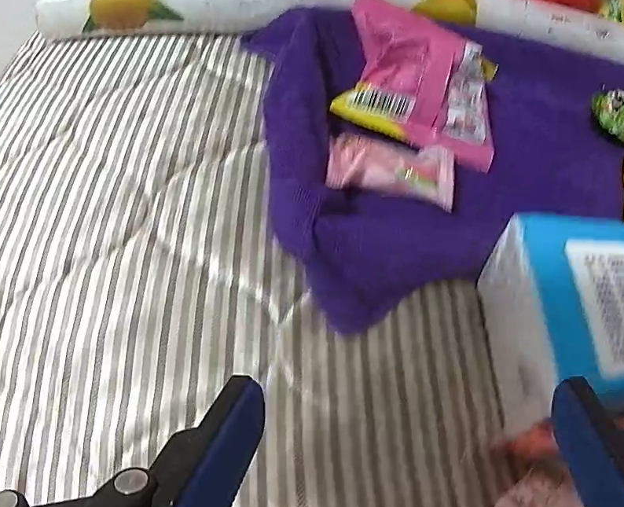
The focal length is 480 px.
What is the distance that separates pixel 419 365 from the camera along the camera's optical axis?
0.218 metres

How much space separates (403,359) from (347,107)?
0.147 metres

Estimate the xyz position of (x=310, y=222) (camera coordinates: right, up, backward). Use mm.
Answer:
(-1, 13, -206)

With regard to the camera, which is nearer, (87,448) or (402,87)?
(87,448)

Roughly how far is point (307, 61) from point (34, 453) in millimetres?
259

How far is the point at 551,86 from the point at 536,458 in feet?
0.994

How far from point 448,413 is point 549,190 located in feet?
0.551

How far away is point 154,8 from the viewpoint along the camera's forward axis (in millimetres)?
317

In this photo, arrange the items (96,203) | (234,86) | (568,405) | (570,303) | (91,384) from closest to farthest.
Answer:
(568,405), (570,303), (91,384), (96,203), (234,86)

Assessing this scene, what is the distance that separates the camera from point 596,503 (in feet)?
0.229

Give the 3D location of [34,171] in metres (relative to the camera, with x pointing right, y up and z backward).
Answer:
(-0.180, 0.051, -0.268)

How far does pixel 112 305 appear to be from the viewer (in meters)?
0.224

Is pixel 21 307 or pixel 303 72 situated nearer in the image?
pixel 21 307

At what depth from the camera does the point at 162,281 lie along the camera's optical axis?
23.5 cm

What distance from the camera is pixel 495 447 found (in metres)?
0.195

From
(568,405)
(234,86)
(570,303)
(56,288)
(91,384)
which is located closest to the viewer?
(568,405)

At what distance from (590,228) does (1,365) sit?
29.3cm

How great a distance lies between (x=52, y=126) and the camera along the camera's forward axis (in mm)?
291

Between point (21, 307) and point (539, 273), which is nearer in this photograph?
point (539, 273)

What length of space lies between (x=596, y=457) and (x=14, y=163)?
335mm

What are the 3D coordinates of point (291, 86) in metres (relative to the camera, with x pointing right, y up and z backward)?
(-0.014, 0.094, -0.265)

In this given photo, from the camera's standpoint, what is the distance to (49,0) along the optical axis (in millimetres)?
303

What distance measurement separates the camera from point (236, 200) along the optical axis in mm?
265
